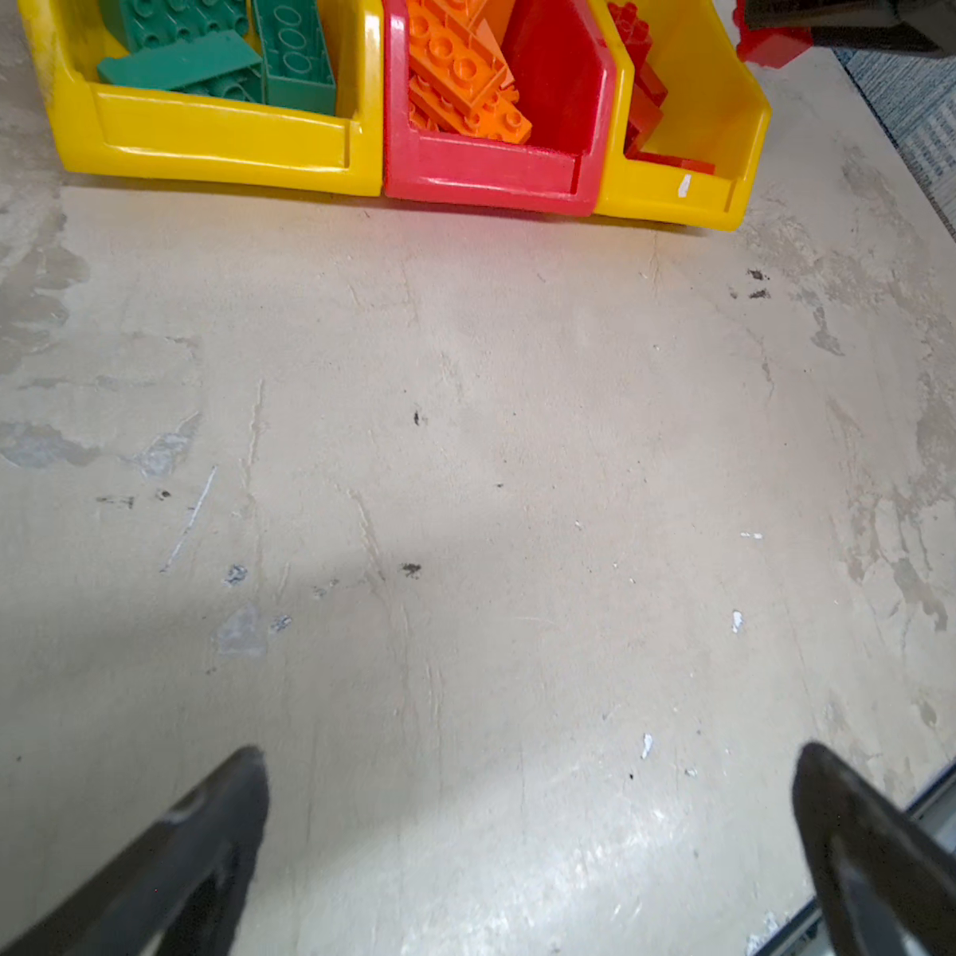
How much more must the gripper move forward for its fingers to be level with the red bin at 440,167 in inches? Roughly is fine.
9
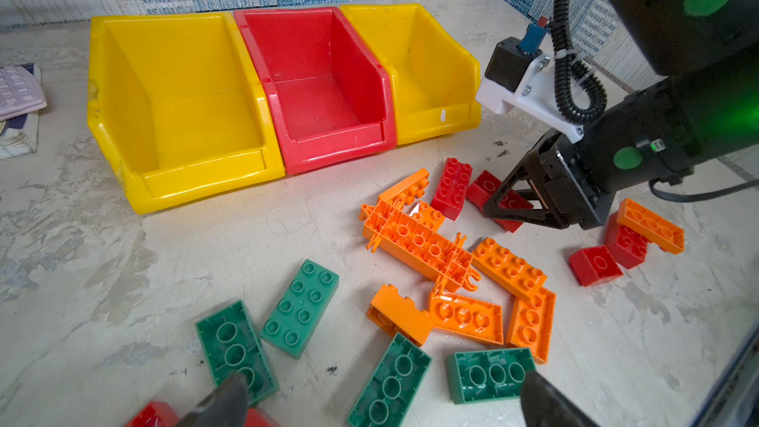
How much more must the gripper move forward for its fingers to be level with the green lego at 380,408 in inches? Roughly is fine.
2
